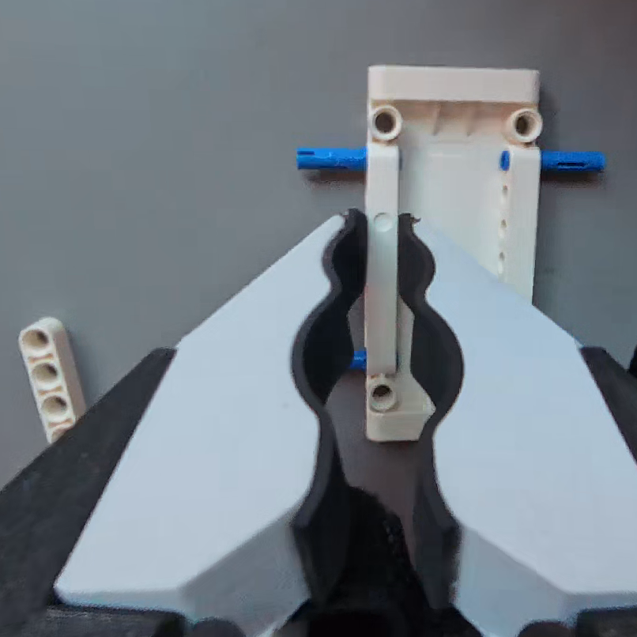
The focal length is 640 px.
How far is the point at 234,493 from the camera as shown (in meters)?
0.08

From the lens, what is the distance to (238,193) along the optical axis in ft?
0.50

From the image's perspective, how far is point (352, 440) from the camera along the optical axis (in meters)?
0.17

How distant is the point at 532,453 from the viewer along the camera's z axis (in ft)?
0.25

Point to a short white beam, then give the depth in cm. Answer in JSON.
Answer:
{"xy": [49, 381], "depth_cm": 15.7}
